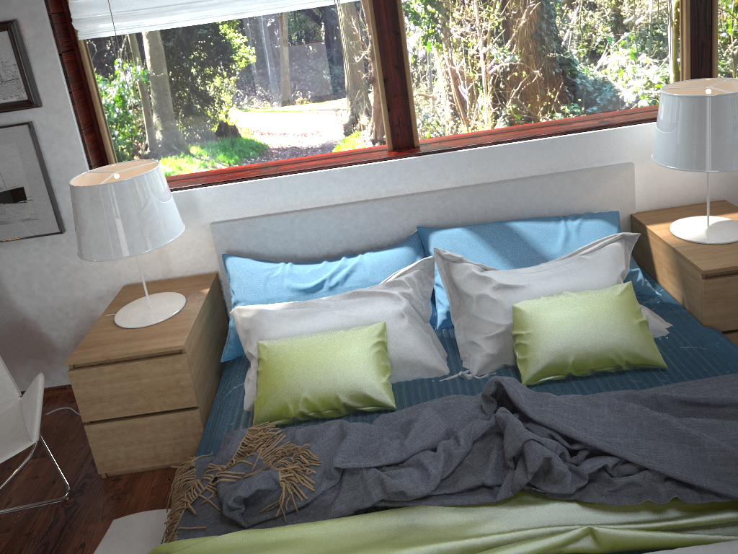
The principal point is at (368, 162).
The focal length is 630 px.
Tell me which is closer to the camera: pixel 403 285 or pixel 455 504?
pixel 455 504

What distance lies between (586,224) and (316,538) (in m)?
1.66

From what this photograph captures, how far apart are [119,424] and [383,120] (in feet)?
5.24

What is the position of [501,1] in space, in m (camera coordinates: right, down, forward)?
(0.57, -0.70, 2.71)

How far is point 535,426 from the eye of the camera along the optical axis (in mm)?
1664

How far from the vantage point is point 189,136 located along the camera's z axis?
2825 mm

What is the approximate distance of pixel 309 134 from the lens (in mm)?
2839

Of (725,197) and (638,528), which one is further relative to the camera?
(725,197)

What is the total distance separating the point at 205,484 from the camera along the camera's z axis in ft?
5.94

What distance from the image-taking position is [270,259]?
9.19ft

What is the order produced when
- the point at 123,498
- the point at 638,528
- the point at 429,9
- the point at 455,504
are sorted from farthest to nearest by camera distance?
1. the point at 429,9
2. the point at 123,498
3. the point at 455,504
4. the point at 638,528

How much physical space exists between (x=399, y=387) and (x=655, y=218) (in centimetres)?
136

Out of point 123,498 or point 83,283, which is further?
point 83,283

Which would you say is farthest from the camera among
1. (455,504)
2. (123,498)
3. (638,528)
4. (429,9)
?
(429,9)

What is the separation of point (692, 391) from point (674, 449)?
310mm

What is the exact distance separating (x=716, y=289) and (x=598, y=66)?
1.06 meters

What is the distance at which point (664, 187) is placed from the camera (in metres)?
2.81

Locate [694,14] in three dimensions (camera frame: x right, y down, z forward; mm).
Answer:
(1422, -646, 2747)

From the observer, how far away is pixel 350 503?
63.9 inches

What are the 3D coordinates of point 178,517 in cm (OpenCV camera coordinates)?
(-53, 98, 174)

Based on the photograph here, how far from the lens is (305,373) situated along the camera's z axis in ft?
6.79

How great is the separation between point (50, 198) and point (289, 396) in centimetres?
146

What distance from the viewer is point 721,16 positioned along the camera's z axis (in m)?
2.76
